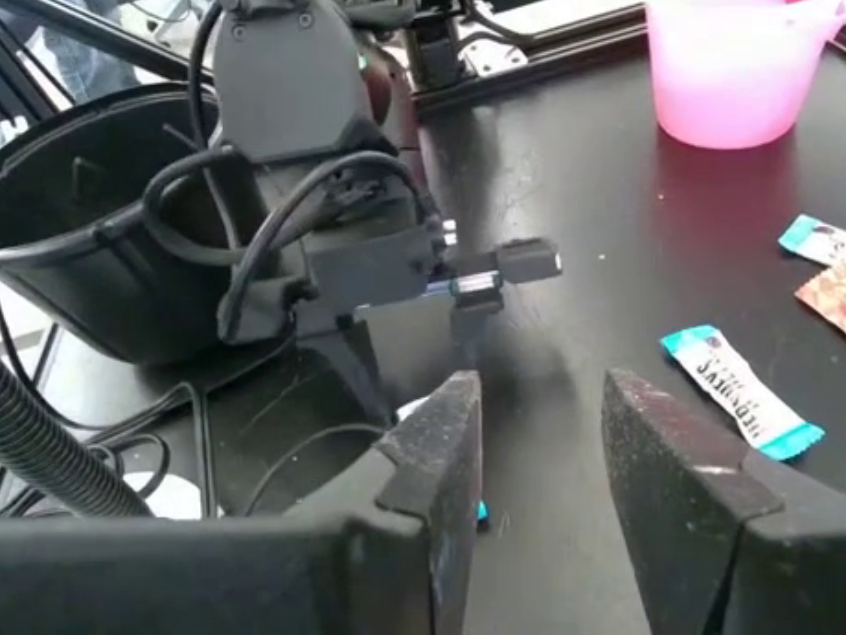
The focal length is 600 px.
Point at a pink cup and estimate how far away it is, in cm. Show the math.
Location: (738, 43)
Edges: (651, 60), (817, 60)
Span in the image = 817 - 651 = 166 px
Physical span ~ 11.6 cm
Depth = focal length * physical span / span in the image = 600 * 11.6 / 166 = 41.9 cm
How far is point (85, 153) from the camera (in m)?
0.437
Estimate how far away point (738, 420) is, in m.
0.310
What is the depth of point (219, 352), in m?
0.419
